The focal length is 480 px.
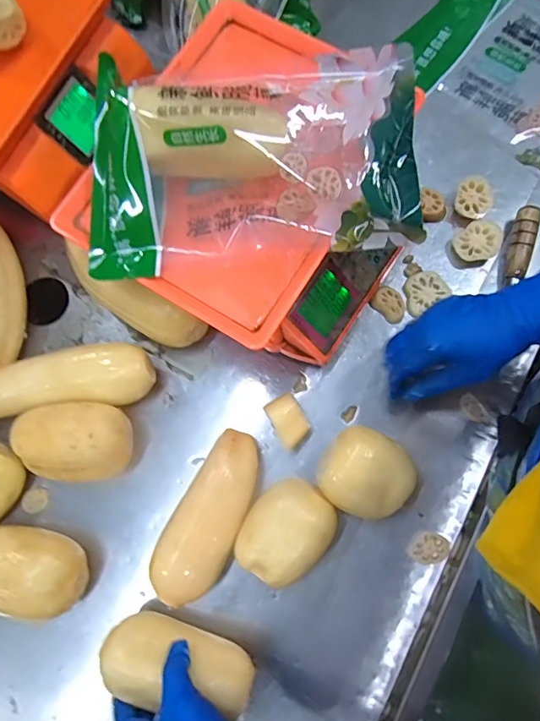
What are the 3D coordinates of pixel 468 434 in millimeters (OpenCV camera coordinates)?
(210, 78, 502)

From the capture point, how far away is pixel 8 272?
1.721ft

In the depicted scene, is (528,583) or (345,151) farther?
(345,151)

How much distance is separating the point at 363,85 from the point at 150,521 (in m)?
0.457

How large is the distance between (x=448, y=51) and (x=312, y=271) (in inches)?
16.51

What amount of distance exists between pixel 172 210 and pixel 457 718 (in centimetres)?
130.5

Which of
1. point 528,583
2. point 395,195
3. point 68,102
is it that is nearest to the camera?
point 528,583

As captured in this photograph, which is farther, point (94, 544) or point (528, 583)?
point (94, 544)

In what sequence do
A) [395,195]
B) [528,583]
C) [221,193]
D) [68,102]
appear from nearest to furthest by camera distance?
[528,583]
[395,195]
[221,193]
[68,102]

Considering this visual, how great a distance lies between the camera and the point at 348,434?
1.491 ft

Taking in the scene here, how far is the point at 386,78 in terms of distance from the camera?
1.305 ft

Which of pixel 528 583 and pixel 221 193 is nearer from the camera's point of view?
pixel 528 583

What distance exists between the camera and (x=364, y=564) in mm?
481

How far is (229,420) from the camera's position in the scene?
0.528 meters

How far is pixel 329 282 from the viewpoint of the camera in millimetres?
483

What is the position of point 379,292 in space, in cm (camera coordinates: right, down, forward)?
(12.2, -7.6, 53.2)

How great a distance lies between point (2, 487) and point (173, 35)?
554mm

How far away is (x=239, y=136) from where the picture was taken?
38.6 cm

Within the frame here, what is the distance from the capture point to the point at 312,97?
391mm

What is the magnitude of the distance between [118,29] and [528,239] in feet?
1.676

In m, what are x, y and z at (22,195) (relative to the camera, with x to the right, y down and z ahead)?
(-0.264, -0.176, 0.529)

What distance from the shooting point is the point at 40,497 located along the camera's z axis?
0.519m

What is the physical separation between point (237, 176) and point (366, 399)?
260 millimetres
